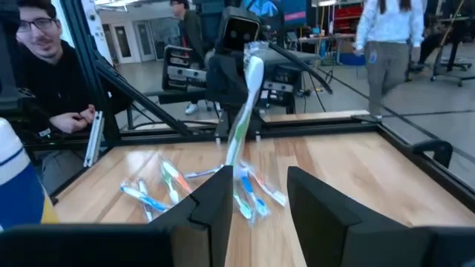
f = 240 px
* **side offset from the jaws to the toothbrush seen at column 142, row 186 (cm; use signs: + is right):** -20.0
* **the toothbrush seen at column 142, row 186 forward offset from the gripper tips along the gripper's axis (cm):** 31.4
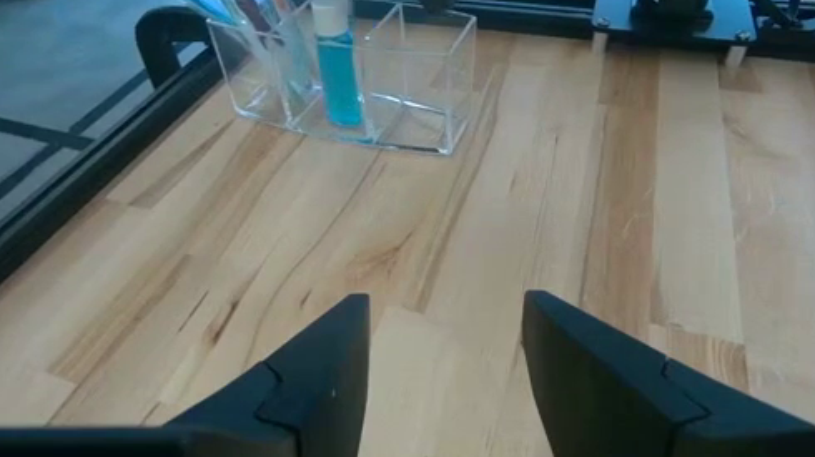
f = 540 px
* **side offset from the jaws to the white cap (cm; use signs: + is right):** -5.8
* **the white cap forward offset from the gripper tips along the gripper's axis (cm):** 27.7
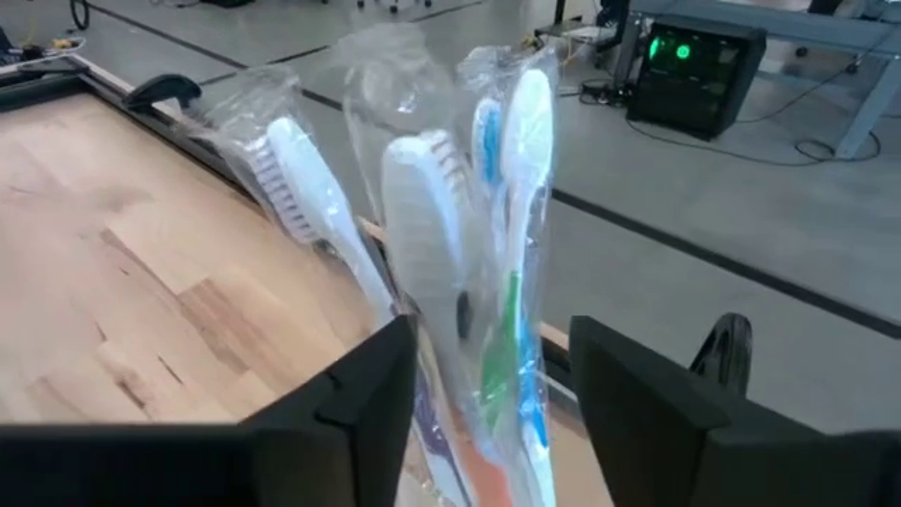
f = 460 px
* **side offset from the jaws to the toothbrush seen at column 527, row 142 (cm; positive means right):** 1.0
* **the toothbrush seen at column 527, row 142 forward offset from the gripper tips along the gripper's axis (cm):** 2.8
